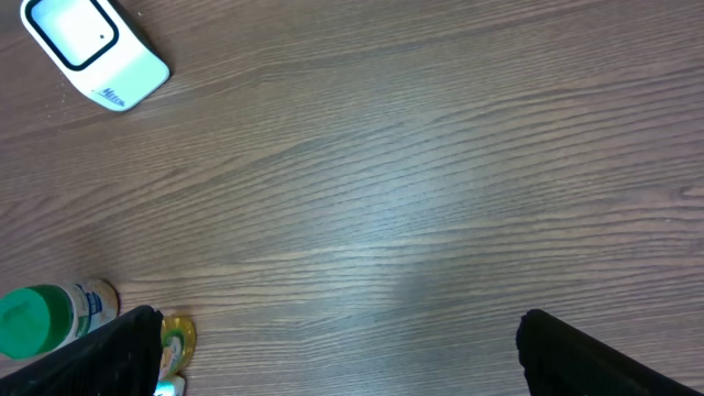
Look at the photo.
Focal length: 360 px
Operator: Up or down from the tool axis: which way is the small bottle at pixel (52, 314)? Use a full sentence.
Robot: For pointing at the small bottle at pixel (52, 314), the required vertical shift in the gripper's own frame is down.
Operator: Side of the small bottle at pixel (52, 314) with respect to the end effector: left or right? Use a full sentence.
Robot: To line up with the small bottle at pixel (52, 314), the gripper must shift left.
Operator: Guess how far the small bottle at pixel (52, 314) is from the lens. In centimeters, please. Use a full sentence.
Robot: The distance between the lens and the small bottle at pixel (52, 314) is 33.7cm.
